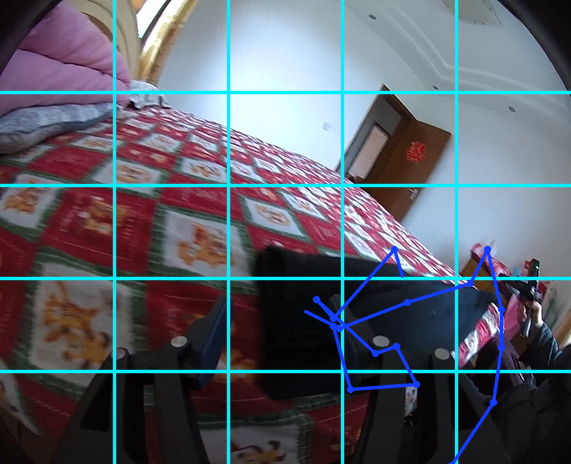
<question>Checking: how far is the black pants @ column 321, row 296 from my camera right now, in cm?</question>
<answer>Approximately 17.2 cm.</answer>
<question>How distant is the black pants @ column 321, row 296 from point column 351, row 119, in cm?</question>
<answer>Approximately 286.2 cm.</answer>
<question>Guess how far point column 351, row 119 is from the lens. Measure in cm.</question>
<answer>Approximately 235.0 cm.</answer>
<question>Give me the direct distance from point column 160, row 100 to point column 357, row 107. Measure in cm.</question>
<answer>Approximately 236.1 cm.</answer>
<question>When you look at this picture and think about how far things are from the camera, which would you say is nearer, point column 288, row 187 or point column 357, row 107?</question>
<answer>Point column 288, row 187.</answer>
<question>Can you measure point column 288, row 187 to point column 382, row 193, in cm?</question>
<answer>Approximately 288.6 cm.</answer>
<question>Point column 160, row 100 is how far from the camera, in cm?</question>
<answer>Approximately 85.0 cm.</answer>
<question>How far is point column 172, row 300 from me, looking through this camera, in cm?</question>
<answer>Approximately 12.9 cm.</answer>
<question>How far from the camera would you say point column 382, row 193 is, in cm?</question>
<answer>Approximately 289.7 cm.</answer>
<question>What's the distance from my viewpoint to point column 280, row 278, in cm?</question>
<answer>Approximately 16.3 cm.</answer>
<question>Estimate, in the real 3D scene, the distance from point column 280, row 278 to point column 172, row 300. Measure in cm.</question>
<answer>Approximately 8.0 cm.</answer>
